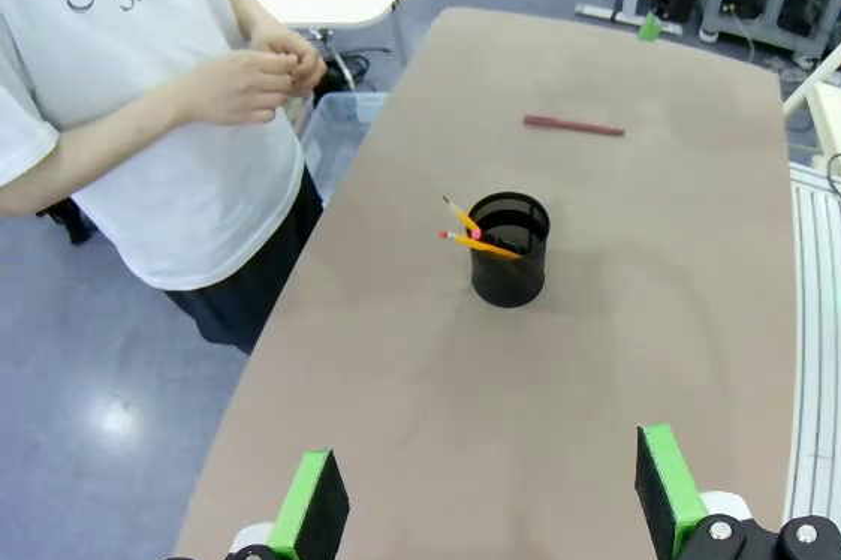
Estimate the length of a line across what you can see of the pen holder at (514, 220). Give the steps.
True size ~ 12.1 cm
Edge pixels: (510, 192), (510, 306)
Size in pixels = 306 - 192 = 114 px
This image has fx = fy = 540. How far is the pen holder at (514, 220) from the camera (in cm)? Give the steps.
Depth = focal length * true size / size in pixels = 540 * 12.1 / 114 = 57.3 cm
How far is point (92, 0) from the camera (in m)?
0.369
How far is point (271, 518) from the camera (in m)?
0.493
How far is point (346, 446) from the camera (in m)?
0.529
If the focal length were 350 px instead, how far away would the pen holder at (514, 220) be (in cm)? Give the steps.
Depth = focal length * true size / size in pixels = 350 * 12.1 / 114 = 37.1 cm
